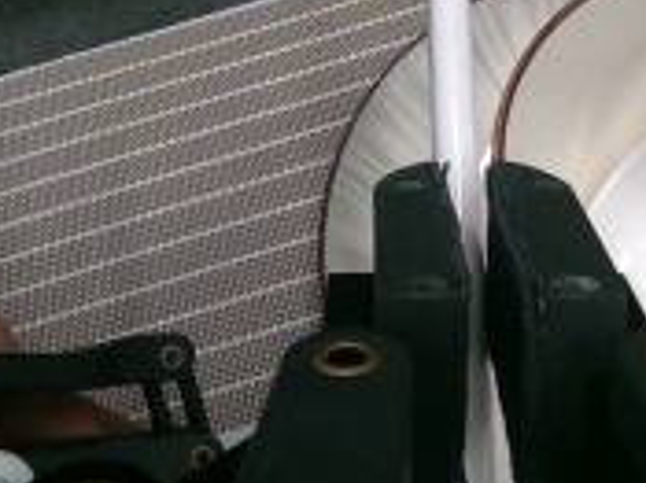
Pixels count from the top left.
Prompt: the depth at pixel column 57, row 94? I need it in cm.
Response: around 29.6 cm

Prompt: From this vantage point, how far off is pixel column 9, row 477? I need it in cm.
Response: around 10.2 cm

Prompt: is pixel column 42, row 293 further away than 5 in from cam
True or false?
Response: true

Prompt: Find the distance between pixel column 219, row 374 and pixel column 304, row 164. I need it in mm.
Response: around 71 mm

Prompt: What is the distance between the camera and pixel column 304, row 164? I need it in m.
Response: around 0.258 m

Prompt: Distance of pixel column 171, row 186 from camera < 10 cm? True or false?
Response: false

